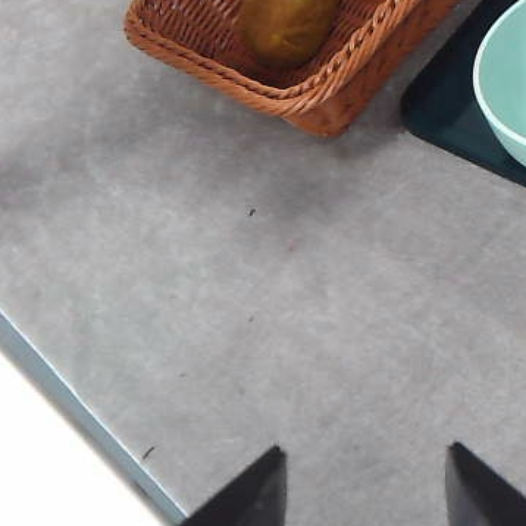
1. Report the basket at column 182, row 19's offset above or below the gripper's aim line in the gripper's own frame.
92 millimeters up.
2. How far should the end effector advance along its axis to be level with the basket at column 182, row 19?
410 millimeters.
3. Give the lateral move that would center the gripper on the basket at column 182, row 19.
127 millimeters to the left.
